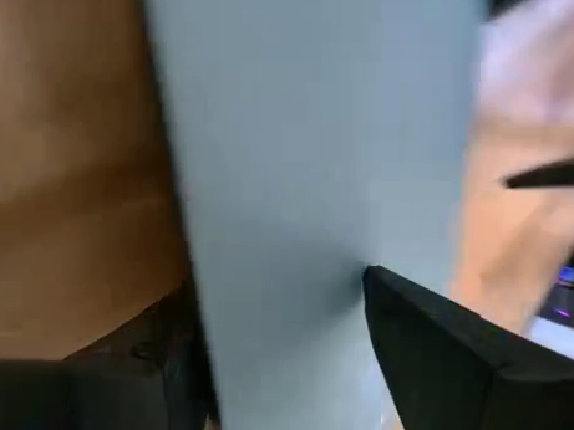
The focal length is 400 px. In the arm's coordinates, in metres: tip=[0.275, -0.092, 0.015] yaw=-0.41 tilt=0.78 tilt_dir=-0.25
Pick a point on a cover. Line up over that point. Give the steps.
Cover: pixel (316, 144)
Going straight down, the gripper lands at: (282, 280)
Error right in the image ~ -0.003 m
Error up in the image ~ 0.038 m
Image right, in the arm's axes = (cos(yaw), sin(yaw)) = (cos(-0.41), sin(-0.41)) = (0.917, -0.399)
Image up, in the arm's axes = (-sin(yaw), cos(yaw)) = (0.399, 0.917)
Move = error right * image right + error up * image up = -0.003 * (0.917, -0.399) + 0.038 * (0.399, 0.917) = (0.012, 0.036) m
Goal = tip + move = (0.275, -0.092) + (0.012, 0.036) = (0.287, -0.056) m
Length of the move = sqrt(0.012**2 + 0.036**2) = 0.038 m
Lined up before moving (within 0.02 m)? 0.038 >= 0.02, so no
